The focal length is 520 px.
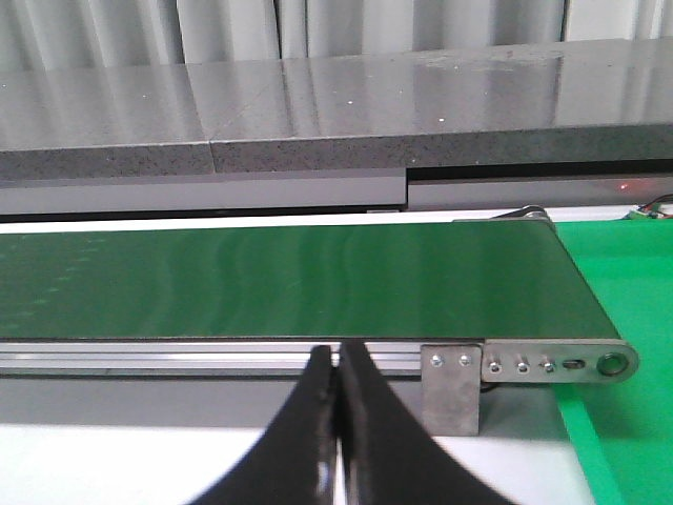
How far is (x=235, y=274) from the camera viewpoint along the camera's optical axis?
37.3 cm

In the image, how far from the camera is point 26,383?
0.390 metres

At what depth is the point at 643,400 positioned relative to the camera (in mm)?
332

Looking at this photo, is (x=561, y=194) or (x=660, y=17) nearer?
(x=561, y=194)

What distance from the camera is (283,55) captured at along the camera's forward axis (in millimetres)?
1181

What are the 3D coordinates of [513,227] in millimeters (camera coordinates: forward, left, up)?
(407, -142, 10)

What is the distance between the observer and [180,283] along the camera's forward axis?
0.367m

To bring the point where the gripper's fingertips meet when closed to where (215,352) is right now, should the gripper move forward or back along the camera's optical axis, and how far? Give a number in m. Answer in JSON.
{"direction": "forward", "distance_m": 0.194}

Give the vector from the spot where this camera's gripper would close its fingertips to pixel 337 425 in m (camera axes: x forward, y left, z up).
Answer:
(-0.031, 0.002, 0.001)

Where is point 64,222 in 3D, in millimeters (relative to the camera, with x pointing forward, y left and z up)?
(655, 337, 22)

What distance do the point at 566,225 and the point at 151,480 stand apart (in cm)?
40.4

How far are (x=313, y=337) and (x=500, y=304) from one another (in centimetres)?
11.6

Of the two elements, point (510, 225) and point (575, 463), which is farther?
point (510, 225)

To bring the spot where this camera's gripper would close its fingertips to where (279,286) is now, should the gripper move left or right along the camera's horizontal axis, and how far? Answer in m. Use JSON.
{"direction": "left", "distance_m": 0.040}

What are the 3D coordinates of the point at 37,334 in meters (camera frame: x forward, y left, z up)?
(0.324, 0.184, -0.058)

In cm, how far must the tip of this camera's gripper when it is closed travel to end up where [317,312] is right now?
20.9

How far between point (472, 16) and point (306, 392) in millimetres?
1184

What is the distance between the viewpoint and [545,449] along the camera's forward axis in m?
0.309

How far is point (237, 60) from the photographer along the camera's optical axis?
113.4 cm

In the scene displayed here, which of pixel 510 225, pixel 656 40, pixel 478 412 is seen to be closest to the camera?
pixel 478 412

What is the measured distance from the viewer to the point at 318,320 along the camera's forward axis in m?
0.318

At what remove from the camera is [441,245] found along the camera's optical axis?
39.0cm

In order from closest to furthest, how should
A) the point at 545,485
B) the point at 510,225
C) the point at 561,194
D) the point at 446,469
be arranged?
1. the point at 446,469
2. the point at 545,485
3. the point at 510,225
4. the point at 561,194

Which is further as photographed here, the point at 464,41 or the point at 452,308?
the point at 464,41

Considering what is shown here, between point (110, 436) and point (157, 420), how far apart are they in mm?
29

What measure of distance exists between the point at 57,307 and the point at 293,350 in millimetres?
169

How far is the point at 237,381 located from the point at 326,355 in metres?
0.288
